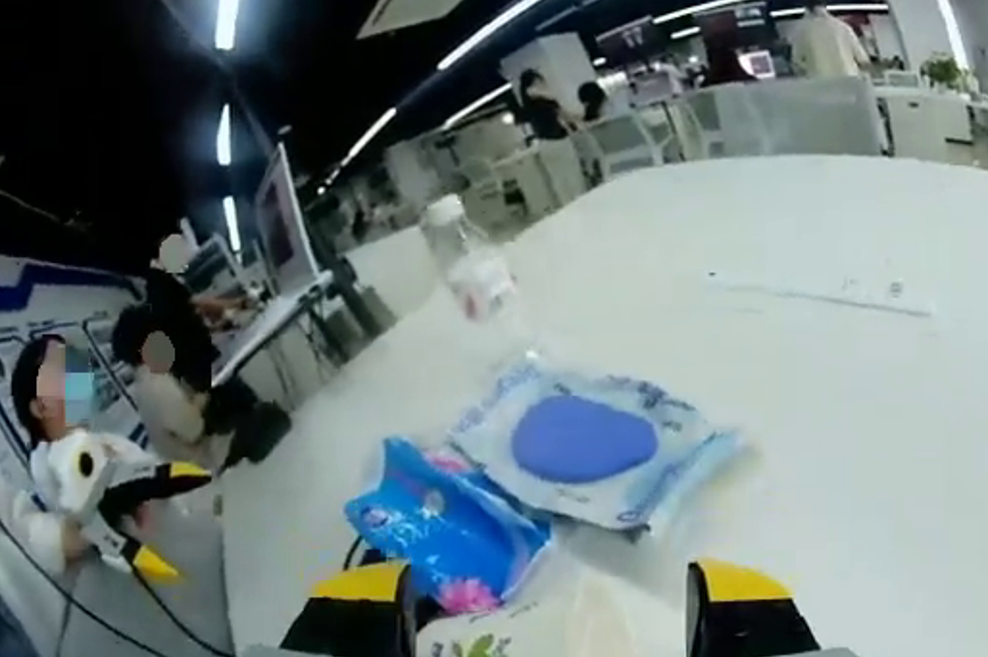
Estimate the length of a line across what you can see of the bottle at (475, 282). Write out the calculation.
Physical size ≈ 5.4 cm
Edge pixels: (451, 293), (508, 268)
Size in the image = √((508 - 451)² + (293 - 268)²) = 62 px
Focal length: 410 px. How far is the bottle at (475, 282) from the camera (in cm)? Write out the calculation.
Depth = focal length × physical size / size in the image = 410 × 5.4 / 62 = 35.7 cm
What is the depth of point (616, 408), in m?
0.284
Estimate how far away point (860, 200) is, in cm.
40.0
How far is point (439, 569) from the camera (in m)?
0.206
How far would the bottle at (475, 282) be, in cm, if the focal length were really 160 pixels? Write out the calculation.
Depth = focal length × physical size / size in the image = 160 × 5.4 / 62 = 13.9 cm
